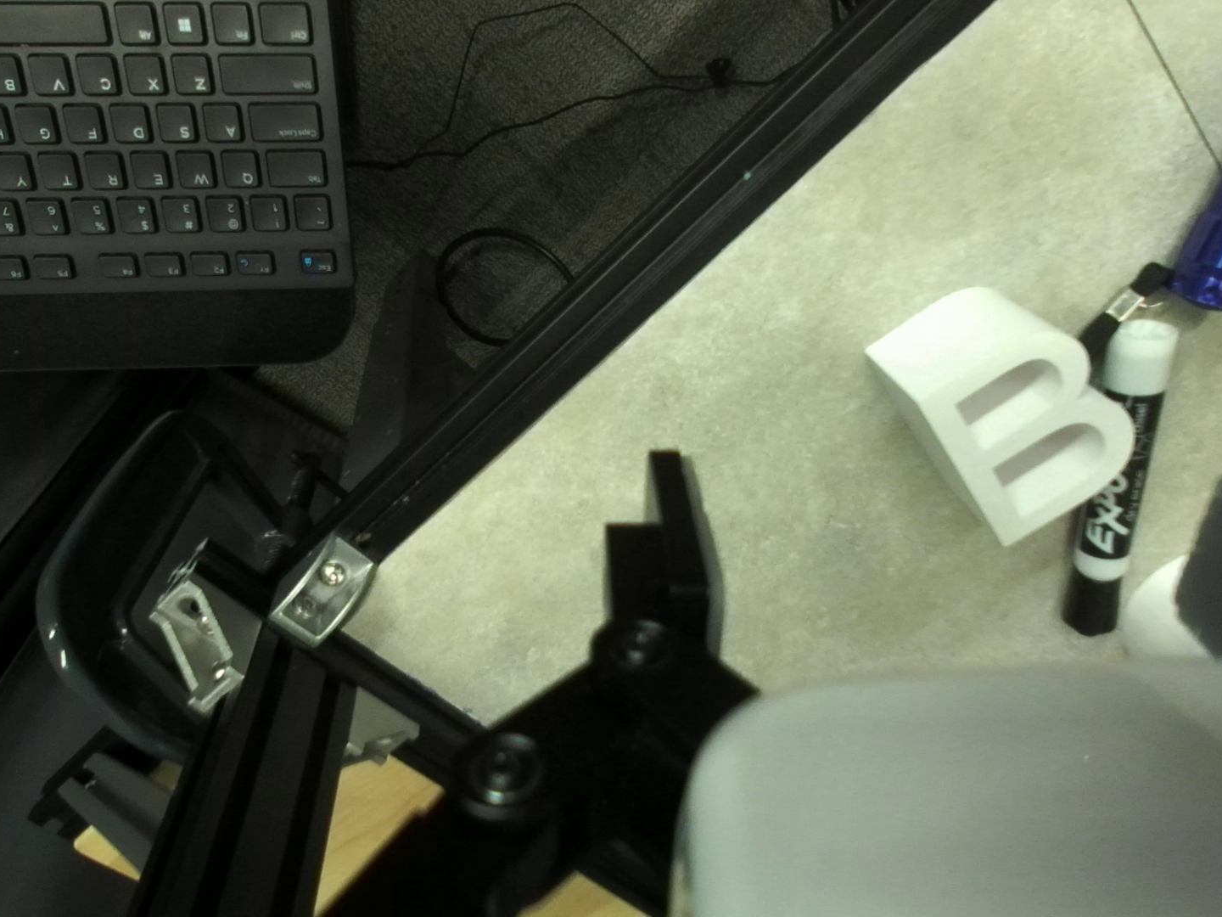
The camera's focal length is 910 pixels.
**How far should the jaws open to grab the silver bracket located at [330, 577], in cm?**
Something like 2.5 cm.

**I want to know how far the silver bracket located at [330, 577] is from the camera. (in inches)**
Maybe 12.2 in.

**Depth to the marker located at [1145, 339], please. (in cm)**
Roughly 27.7 cm from the viewpoint.

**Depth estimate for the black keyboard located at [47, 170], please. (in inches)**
It's roughly 15.9 in from the lens.

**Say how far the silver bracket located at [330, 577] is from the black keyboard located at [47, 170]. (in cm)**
Somewhere around 24.4 cm.

